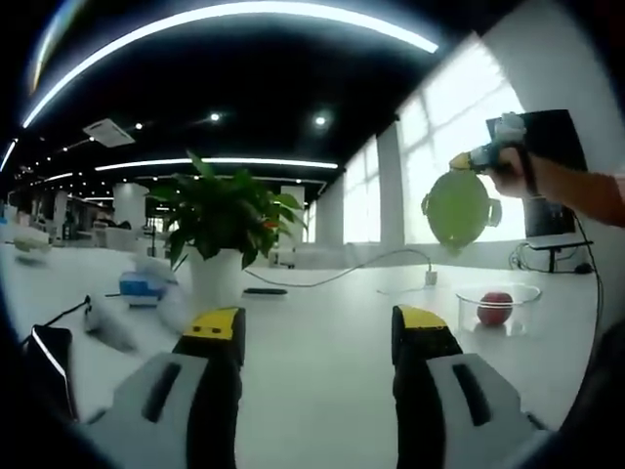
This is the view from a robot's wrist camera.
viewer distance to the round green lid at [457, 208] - 33.8 cm
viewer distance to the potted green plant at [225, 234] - 37.2 cm
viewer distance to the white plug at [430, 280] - 62.3 cm
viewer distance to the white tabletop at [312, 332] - 30.0 cm
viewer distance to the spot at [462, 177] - 33.6 cm
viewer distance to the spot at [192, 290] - 40.0 cm
